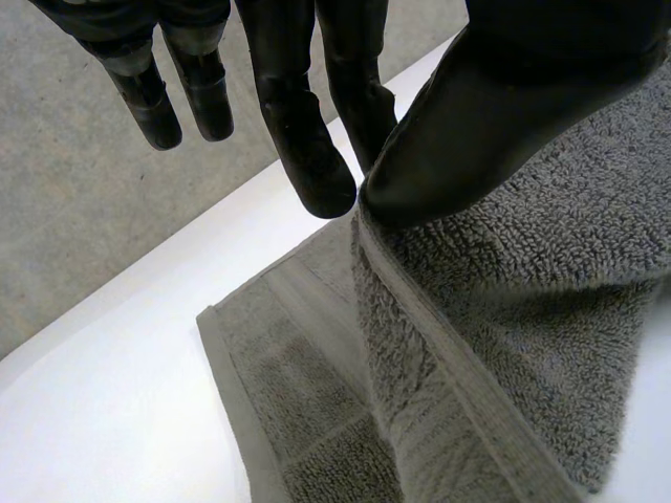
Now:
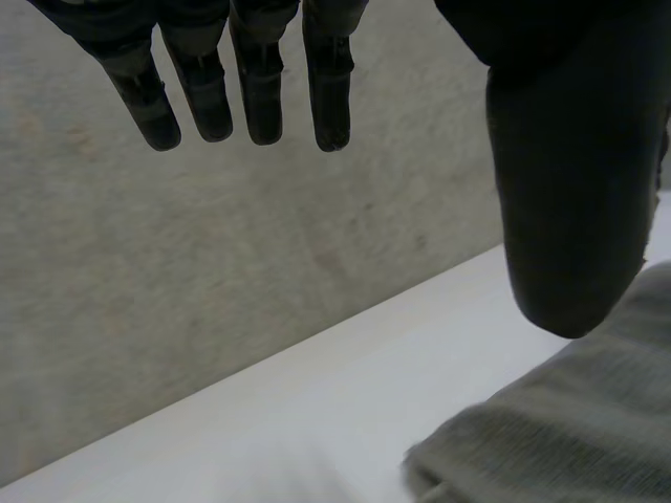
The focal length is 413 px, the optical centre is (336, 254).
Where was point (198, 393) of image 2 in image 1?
[167, 240]
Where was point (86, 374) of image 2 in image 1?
[51, 242]
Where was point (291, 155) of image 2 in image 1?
out of view
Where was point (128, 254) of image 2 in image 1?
[48, 114]
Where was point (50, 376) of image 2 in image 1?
[16, 250]
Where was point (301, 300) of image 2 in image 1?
[243, 136]
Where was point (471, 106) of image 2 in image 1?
out of view
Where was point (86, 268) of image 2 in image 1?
[7, 136]
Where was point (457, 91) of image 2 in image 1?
out of view
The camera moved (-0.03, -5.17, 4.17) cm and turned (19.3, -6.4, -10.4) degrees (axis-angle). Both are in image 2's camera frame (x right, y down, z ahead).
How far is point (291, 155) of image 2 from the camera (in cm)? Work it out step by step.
Same point in image 1: out of view, so can't triangulate
Depth by eye ≈ 68.3 cm
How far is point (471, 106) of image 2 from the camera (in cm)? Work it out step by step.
Same point in image 1: out of view, so can't triangulate
Depth by eye ≈ 80.3 cm
